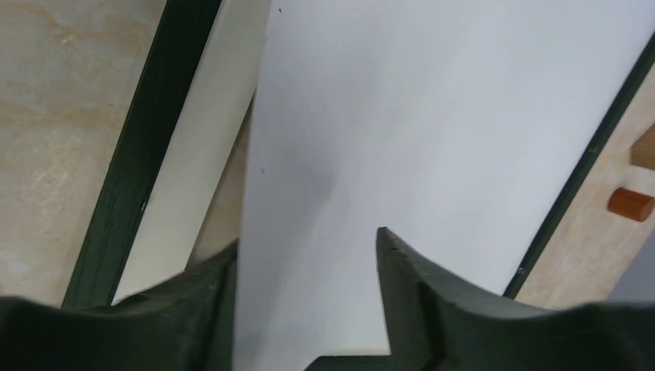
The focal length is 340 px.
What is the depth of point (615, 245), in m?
0.418
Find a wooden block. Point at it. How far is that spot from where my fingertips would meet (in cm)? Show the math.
Where the fingertips would meet: at (318, 234), depth ~ 14.9 cm
Wooden block: at (631, 204), depth ~ 35.0 cm
Forward = object depth - fingertip depth = 35.0 - 14.9 = 20.1 cm
Right of the fingertips ~ 32.6 cm
Down from the fingertips ~ -0.3 cm
Straight-line distance = sqrt(forward**2 + right**2 + down**2) = sqrt(20.1**2 + 32.6**2 + (-0.3)**2) = 38.3 cm
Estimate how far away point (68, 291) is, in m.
0.144
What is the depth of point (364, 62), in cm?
16.6
